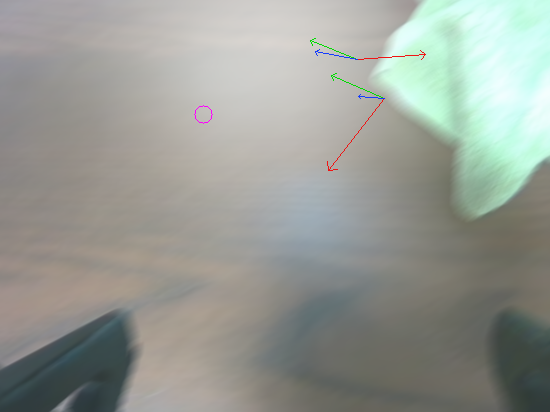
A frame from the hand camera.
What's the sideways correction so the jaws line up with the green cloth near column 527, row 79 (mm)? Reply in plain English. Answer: 113 millimeters right, roughly.
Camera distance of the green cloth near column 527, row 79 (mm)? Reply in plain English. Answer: It's about 189 millimeters away.
